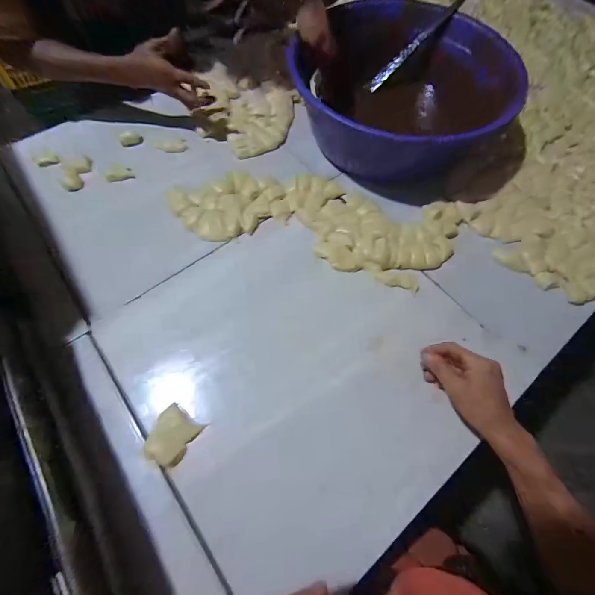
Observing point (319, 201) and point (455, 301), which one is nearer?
point (455, 301)

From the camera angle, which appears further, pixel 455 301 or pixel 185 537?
pixel 455 301

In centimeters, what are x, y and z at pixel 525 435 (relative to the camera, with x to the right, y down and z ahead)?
(25.9, 15.7, 34.8)

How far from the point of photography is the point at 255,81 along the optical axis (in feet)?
2.463

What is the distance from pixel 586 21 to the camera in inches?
34.73

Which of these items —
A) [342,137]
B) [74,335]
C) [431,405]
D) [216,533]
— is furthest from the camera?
[342,137]

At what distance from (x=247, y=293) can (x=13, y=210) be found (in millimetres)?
552

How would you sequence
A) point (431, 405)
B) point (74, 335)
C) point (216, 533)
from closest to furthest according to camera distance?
point (216, 533)
point (431, 405)
point (74, 335)

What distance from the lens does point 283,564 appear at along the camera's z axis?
360mm

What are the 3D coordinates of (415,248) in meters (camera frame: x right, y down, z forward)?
(0.207, -0.085, 0.538)

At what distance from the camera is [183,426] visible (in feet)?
1.365

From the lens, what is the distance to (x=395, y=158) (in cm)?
60.5

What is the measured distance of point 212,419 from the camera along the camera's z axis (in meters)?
0.418

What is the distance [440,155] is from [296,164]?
0.284 metres

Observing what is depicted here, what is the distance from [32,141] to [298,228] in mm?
604

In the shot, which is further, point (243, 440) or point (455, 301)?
point (455, 301)

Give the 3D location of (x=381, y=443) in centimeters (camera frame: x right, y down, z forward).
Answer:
(11.6, 20.3, 42.4)

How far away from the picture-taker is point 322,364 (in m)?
0.454

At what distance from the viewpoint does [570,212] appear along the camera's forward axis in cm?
59.0

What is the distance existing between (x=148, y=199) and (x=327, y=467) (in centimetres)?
57.6

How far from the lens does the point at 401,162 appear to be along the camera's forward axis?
0.607 metres

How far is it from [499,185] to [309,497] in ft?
2.168

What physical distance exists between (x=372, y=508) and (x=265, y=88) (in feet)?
2.877
